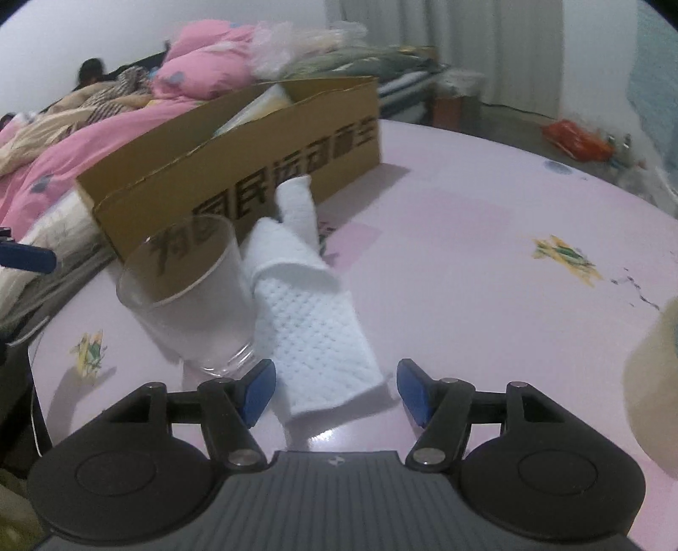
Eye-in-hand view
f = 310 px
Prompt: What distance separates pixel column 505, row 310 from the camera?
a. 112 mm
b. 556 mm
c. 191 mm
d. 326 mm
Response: c. 191 mm

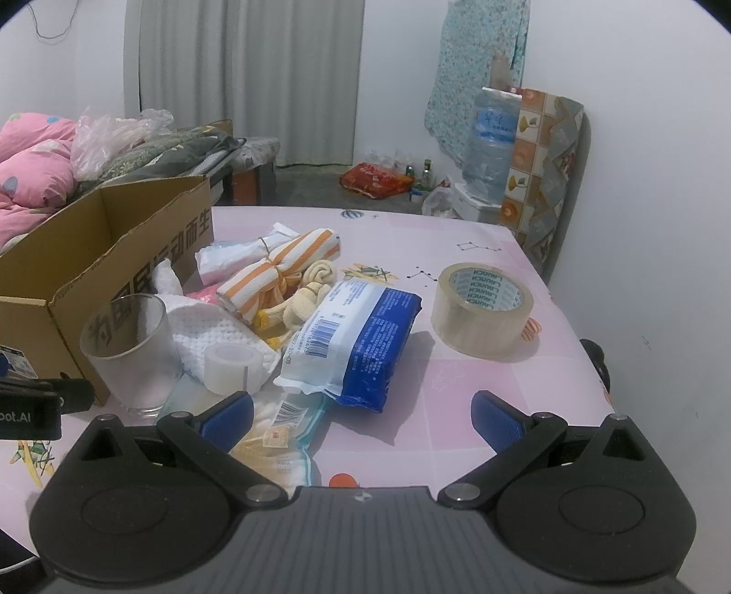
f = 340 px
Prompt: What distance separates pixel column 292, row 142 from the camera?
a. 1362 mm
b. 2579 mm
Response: b. 2579 mm

